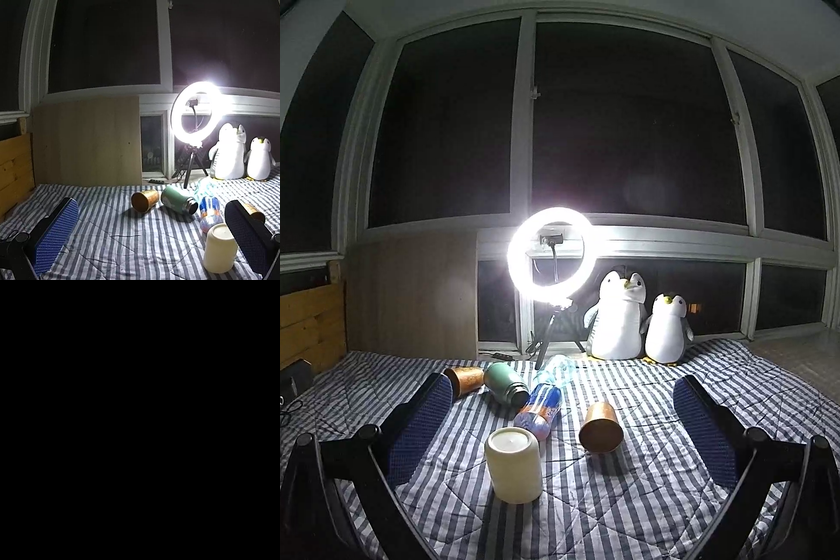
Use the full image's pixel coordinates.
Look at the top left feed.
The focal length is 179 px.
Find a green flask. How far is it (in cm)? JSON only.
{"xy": [178, 199], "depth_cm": 55.6}
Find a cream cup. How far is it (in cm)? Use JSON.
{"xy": [219, 249], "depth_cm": 29.7}
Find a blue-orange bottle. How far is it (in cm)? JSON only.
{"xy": [209, 213], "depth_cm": 45.5}
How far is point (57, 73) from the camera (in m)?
0.81
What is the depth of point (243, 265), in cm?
30.6
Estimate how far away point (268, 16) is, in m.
0.77
